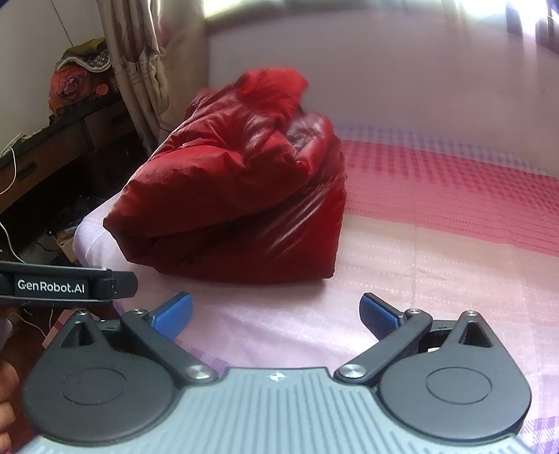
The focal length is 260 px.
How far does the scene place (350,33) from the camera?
0.44m

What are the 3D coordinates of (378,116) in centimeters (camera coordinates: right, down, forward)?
(22.5, -28.1, 53.6)

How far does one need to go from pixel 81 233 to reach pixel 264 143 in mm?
467

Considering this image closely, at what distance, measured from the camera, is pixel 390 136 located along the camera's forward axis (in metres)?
0.53

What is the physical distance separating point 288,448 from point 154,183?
0.685ft

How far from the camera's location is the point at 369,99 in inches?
20.58

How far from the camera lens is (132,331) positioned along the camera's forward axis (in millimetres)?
70

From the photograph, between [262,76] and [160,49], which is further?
[160,49]

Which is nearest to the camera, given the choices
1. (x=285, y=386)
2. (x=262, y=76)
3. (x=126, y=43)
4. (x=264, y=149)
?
(x=285, y=386)

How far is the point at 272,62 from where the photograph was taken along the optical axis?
1.907ft

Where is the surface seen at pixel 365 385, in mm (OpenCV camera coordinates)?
(21, 38, 55)

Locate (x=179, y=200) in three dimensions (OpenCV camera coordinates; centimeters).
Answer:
(-8.3, -2.9, 19.7)

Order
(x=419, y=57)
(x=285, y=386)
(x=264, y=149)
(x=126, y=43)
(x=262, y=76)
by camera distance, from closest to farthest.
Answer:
(x=285, y=386) < (x=264, y=149) < (x=262, y=76) < (x=419, y=57) < (x=126, y=43)

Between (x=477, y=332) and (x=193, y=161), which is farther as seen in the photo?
(x=193, y=161)

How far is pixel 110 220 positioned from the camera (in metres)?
0.22

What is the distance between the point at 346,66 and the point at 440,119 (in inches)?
9.72

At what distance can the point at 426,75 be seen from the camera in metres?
0.41

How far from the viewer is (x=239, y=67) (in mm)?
635

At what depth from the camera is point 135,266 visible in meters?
0.31

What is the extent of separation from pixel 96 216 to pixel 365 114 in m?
0.65

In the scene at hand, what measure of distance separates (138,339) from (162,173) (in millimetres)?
161

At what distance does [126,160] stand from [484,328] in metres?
1.06

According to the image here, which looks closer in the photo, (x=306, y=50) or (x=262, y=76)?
(x=262, y=76)
